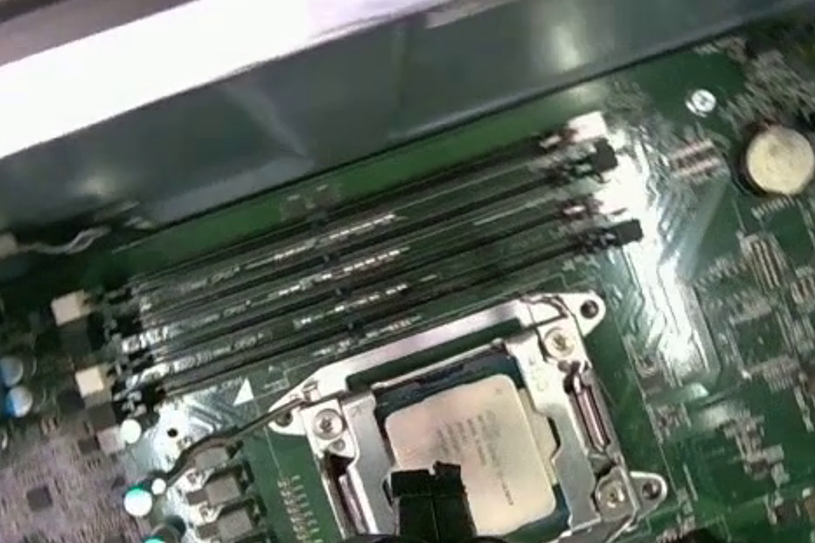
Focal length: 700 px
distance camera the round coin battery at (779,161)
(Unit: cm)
I'd say 19.8 cm.
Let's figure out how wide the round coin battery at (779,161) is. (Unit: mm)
It's about 21 mm across.
